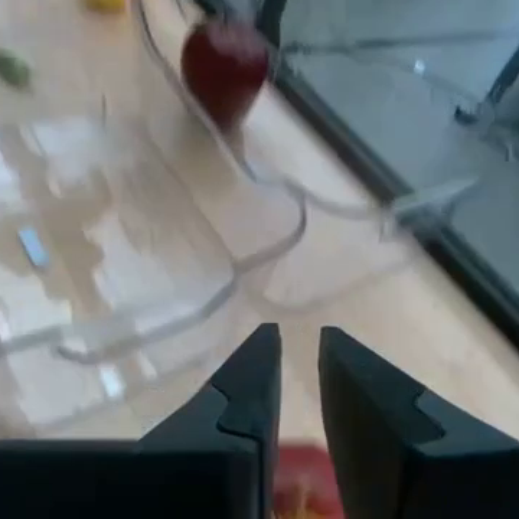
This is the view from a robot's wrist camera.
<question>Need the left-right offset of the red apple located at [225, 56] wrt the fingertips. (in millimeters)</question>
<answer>36 mm left</answer>
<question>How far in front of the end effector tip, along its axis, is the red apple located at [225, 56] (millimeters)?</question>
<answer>282 mm</answer>
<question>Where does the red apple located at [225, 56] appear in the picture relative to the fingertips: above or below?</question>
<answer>above</answer>
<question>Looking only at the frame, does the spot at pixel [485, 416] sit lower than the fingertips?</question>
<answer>yes</answer>
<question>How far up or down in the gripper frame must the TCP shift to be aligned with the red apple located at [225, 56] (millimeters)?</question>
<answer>77 mm up</answer>
